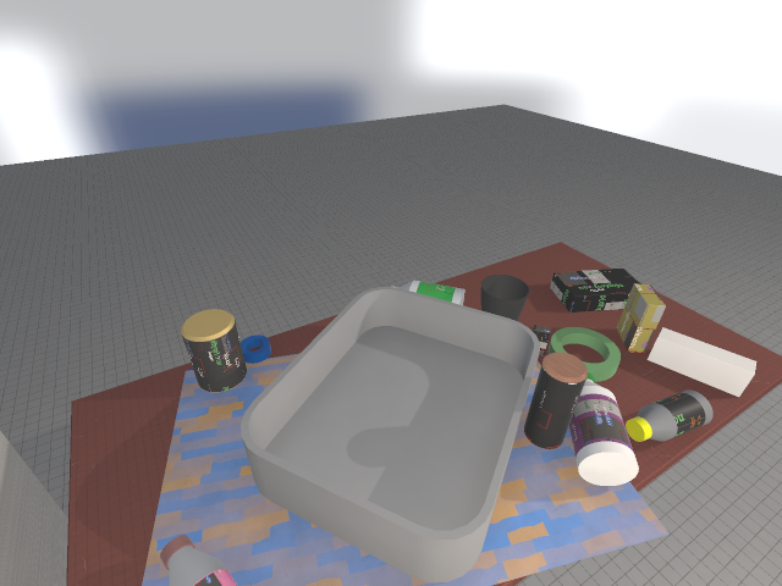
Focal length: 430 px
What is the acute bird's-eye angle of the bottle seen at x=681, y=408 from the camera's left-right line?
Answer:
Roughly 21°.
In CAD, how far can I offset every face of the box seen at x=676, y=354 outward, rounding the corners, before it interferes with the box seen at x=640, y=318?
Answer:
Roughly 0.7 cm.
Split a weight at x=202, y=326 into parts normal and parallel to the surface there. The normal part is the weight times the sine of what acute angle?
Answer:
Roughly 90°.
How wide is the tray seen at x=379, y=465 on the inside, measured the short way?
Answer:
Roughly 28.5 cm.
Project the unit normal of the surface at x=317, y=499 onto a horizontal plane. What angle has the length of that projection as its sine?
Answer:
Roughly 90°.
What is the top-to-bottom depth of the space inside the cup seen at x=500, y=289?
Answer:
Roughly 8.8 cm.
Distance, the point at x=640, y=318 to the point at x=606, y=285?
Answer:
Roughly 15.6 cm.
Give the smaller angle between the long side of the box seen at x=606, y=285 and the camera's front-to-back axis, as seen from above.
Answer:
Roughly 82°.
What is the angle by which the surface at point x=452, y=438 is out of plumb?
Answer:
Roughly 90°.
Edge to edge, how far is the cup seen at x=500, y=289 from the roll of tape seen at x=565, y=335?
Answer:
Roughly 6.3 cm.
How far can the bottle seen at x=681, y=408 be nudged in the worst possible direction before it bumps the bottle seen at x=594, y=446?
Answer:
Roughly 1.5 cm.
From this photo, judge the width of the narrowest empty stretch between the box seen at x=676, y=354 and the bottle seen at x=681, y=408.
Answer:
Roughly 8.5 cm.
